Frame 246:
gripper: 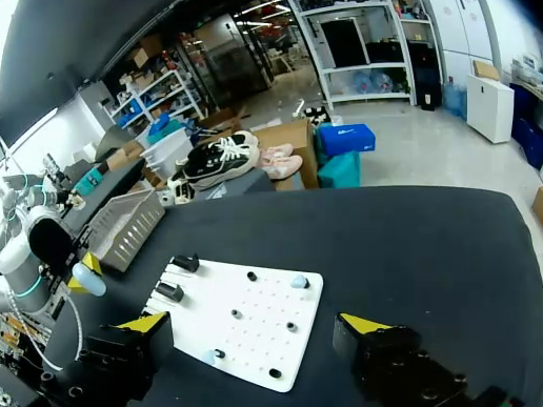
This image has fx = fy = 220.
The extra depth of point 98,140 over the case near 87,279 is 358.6 cm.
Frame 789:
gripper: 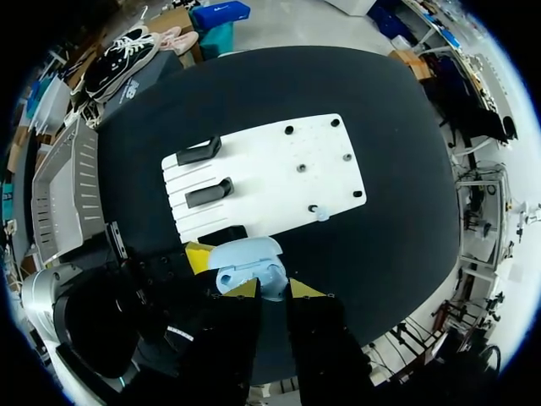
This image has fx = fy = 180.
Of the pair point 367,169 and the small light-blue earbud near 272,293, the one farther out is point 367,169.
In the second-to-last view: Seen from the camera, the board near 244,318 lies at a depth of 26.3 cm.
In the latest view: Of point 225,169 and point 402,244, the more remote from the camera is point 402,244.
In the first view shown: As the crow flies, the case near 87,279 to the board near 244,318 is 21.3 cm.
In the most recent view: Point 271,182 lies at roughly 24.9 cm from the camera.
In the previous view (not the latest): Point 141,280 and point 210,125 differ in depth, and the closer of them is point 141,280.
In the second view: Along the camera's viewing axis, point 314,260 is 27.2 cm out.
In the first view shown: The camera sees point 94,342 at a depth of 4.6 cm.
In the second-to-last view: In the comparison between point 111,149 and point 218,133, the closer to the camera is point 218,133.
